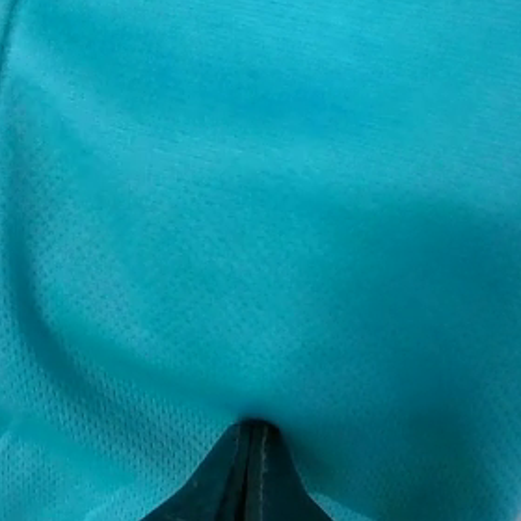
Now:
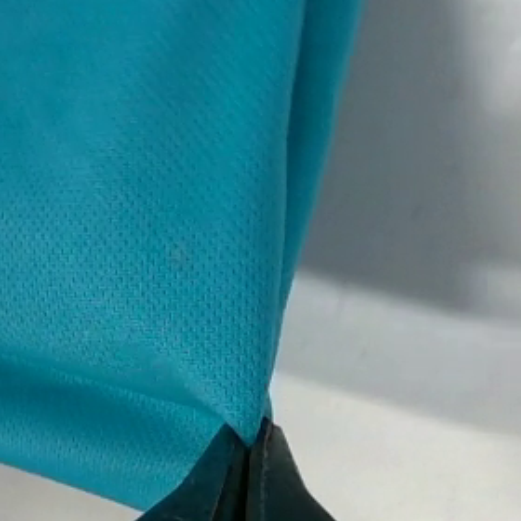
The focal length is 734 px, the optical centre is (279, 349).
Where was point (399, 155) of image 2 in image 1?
out of view
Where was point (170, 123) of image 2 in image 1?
out of view
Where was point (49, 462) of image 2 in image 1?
out of view
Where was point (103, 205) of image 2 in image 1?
out of view
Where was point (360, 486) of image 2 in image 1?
out of view
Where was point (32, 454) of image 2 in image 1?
out of view
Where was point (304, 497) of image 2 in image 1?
on the gripper
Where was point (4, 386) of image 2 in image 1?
out of view
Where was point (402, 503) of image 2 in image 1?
out of view
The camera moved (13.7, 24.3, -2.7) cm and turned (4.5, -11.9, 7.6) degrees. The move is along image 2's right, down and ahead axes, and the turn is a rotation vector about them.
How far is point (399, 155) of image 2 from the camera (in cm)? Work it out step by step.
Same point in image 1: out of view, so can't triangulate
Depth by eye ≈ 18.4 cm
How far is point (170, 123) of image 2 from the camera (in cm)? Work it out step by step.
Same point in image 1: out of view, so can't triangulate
Depth by eye ≈ 14.7 cm
